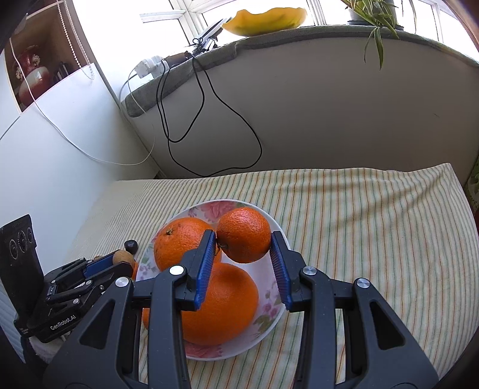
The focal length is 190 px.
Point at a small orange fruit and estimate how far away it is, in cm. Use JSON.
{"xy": [243, 232], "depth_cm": 10.7}
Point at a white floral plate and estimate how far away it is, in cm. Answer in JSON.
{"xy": [270, 309], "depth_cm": 12.4}
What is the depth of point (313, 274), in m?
0.07
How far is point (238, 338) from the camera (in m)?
0.11
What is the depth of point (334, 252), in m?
0.16
